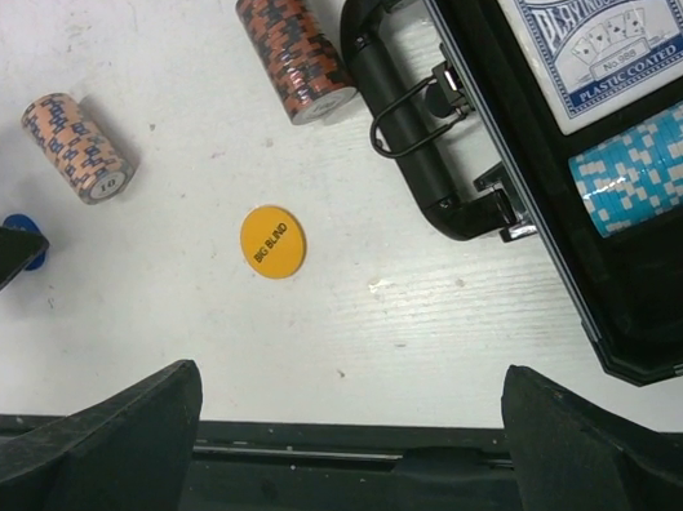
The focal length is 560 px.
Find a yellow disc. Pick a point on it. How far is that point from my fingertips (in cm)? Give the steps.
Where the fingertips would meet: pixel (349, 371), depth ≈ 14.9 cm
Yellow disc: pixel (273, 241), depth ≈ 36.5 cm
Forward = object depth - fingertip depth = 36.5 - 14.9 = 21.6 cm
Right of the fingertips ≈ -5.4 cm
Down from the fingertips ≈ -5.7 cm
Distance = √(forward² + right² + down²) = √(21.6² + (-5.4)² + (-5.7)²) = 23.0 cm
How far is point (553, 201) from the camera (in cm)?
25.2
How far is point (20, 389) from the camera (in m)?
0.540
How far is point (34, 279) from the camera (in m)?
0.481
